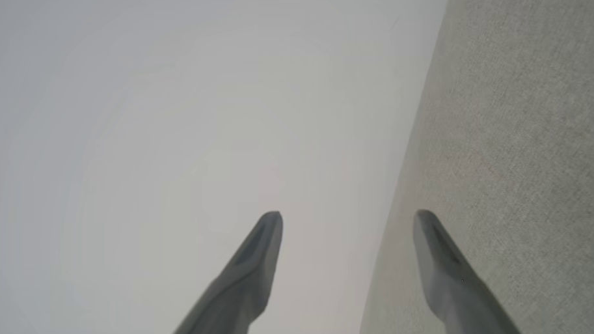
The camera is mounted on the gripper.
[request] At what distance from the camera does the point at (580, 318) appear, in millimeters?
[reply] About 130 millimeters
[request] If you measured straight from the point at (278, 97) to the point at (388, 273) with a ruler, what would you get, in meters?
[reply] About 0.342 meters
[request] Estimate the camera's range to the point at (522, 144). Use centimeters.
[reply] About 17.2 centimeters
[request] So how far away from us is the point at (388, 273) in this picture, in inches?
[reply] About 17.5 inches
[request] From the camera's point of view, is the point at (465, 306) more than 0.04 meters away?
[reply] Yes
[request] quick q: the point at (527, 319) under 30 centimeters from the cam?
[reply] Yes
